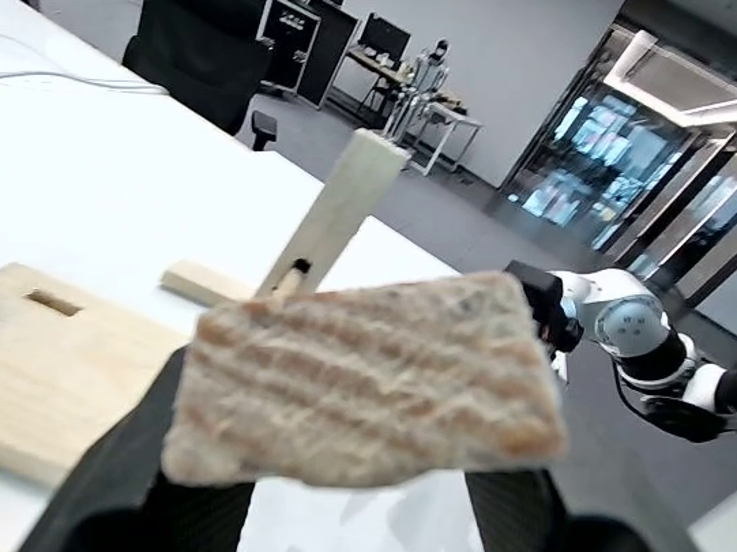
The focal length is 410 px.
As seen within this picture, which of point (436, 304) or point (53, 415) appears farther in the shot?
point (53, 415)

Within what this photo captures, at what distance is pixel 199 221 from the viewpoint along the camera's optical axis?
21.03 inches

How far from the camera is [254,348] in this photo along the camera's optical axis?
0.060m

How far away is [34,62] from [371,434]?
930 millimetres

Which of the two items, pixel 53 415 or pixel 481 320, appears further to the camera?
pixel 53 415

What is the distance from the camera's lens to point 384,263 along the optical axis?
68.2cm

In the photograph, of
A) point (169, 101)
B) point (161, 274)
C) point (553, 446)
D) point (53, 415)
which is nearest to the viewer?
point (553, 446)

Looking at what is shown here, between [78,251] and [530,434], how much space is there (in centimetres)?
45.3

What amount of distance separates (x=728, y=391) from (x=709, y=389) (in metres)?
0.016

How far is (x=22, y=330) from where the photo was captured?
272 millimetres

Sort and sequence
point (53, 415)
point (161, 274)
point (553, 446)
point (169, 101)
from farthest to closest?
point (169, 101)
point (161, 274)
point (53, 415)
point (553, 446)

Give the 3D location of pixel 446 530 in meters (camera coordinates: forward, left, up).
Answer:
(0.322, -0.062, -0.205)

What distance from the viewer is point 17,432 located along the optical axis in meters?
0.220

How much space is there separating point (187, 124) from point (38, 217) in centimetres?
44.4

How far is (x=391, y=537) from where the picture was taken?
296 mm

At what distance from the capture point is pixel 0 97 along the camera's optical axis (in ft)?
1.833

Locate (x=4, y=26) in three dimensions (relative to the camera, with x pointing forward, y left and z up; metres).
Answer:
(0.760, 0.669, 0.458)

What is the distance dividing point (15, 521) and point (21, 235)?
278mm

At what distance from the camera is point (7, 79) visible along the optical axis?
0.608 metres

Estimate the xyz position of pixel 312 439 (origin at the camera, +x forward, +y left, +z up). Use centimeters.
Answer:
(5.4, 0.8, -2.2)

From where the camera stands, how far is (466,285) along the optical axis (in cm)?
6.3

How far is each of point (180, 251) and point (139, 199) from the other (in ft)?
0.354

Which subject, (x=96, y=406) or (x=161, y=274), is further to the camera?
(x=161, y=274)
